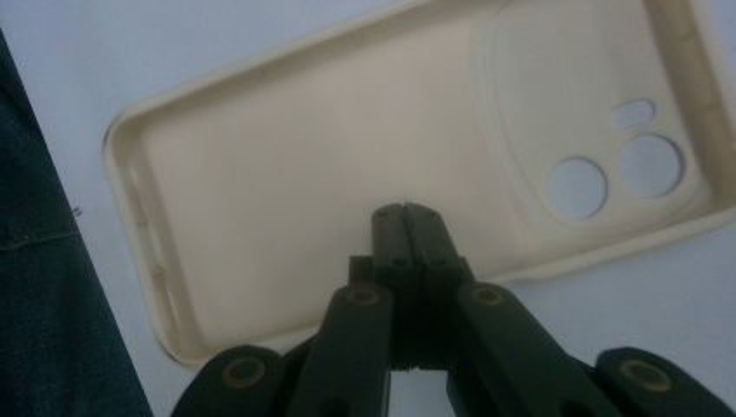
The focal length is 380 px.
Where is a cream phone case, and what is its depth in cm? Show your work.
Position in the image: (348, 164)
Edges: (128, 233), (713, 75)
Apparent span = √((713 - 128)² + (233 - 75)²) = 606 px
Actual span ≈ 18.0 cm
Depth = focal length × actual span / apparent span = 380 × 18.0 / 606 = 11.3 cm
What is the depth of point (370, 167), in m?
0.11
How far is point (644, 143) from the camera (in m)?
0.10
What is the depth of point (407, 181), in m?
0.11
